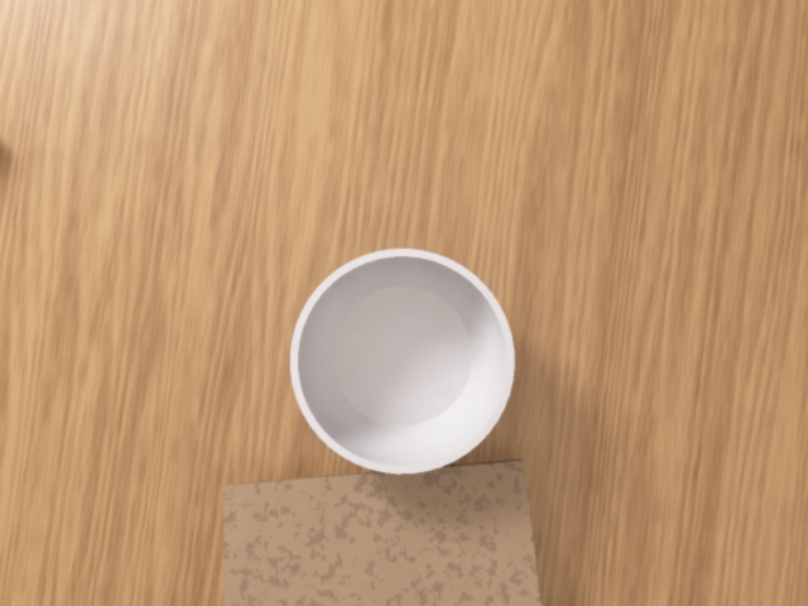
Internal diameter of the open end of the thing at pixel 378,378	4 inches
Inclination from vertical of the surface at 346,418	32°
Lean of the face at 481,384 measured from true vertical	30°
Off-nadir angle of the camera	2°
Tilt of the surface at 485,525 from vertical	79°
